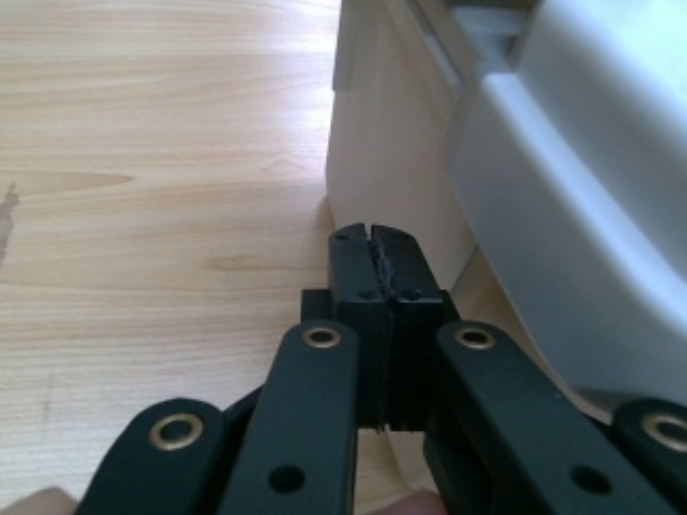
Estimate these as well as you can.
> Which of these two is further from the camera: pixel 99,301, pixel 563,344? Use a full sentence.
Of pixel 99,301 and pixel 563,344, the camera is farther from pixel 99,301.
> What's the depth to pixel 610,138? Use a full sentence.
The distance between the camera and pixel 610,138 comes out to 3 in.
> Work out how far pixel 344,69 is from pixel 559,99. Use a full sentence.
Pixel 559,99 lies at a distance from pixel 344,69 of about 5 in.
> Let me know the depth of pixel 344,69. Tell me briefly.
The photo places pixel 344,69 at a depth of 7 in.
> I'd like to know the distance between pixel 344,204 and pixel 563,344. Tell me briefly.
The estimated distance from pixel 563,344 to pixel 344,204 is 6 in.
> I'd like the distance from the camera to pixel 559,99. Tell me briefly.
Judging by eye, pixel 559,99 is 3 in from the camera.
